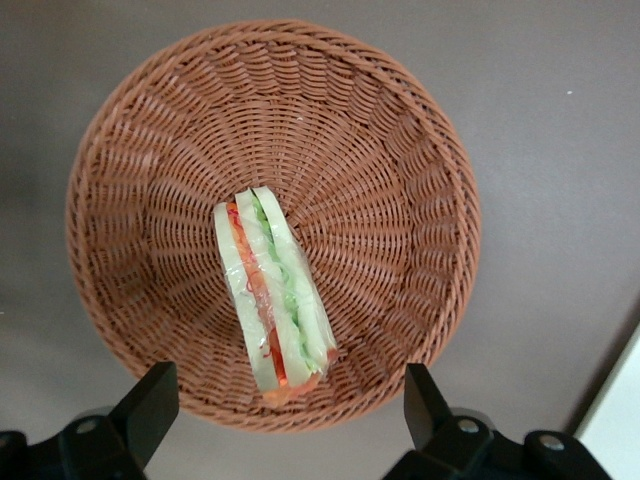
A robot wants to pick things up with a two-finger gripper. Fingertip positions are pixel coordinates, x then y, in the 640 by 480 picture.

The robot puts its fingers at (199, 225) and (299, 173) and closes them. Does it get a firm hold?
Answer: No

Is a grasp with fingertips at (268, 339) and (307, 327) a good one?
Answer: No

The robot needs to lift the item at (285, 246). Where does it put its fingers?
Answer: [[219, 322], [332, 281]]

